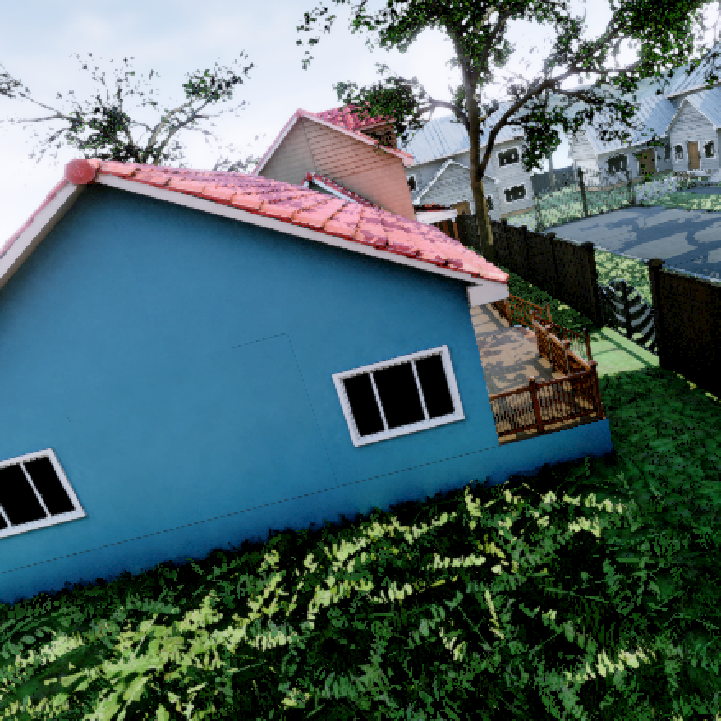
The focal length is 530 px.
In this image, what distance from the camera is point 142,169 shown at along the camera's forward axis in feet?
27.4

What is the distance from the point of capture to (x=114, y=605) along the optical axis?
9478 millimetres

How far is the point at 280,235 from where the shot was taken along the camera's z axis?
27.1ft

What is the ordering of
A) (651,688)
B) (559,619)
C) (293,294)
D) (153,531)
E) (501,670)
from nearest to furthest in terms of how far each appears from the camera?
(651,688), (501,670), (559,619), (293,294), (153,531)

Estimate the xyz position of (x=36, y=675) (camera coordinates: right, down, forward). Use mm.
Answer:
(-4955, 4846, 8644)

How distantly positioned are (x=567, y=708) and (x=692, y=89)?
49.0m

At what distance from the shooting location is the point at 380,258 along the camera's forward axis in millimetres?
8329

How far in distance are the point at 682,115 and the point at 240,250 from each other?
142 feet

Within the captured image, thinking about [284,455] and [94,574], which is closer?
[284,455]

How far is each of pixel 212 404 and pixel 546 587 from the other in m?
5.97

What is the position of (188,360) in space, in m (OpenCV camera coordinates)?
(-2.82, -0.02, 8.94)

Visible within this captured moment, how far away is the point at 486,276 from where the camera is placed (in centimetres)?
811

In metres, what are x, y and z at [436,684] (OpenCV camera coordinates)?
(0.89, 3.73, 6.15)

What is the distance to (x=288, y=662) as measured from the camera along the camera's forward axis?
7237mm

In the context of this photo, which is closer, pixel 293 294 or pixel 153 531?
pixel 293 294

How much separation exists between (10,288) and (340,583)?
6978mm

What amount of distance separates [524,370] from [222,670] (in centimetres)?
834

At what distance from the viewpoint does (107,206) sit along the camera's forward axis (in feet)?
26.8

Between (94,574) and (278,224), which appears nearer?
(278,224)

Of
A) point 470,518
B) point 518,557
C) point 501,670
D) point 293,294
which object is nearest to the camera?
point 501,670

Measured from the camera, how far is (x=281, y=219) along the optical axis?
310 inches

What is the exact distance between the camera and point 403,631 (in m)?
7.52

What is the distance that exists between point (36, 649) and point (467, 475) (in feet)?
25.4
